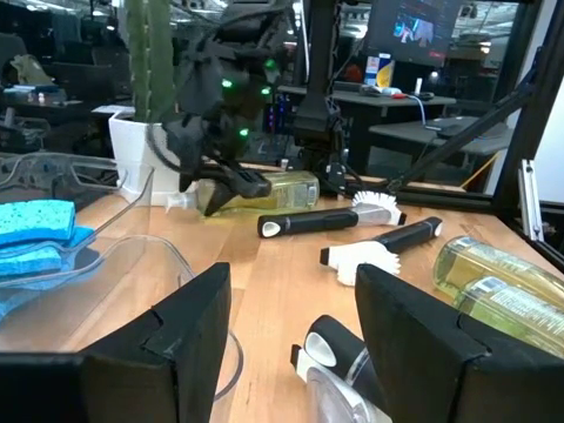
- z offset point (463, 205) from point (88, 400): 31.1 in
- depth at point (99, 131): 95.3 in
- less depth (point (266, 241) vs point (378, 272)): point (378, 272)
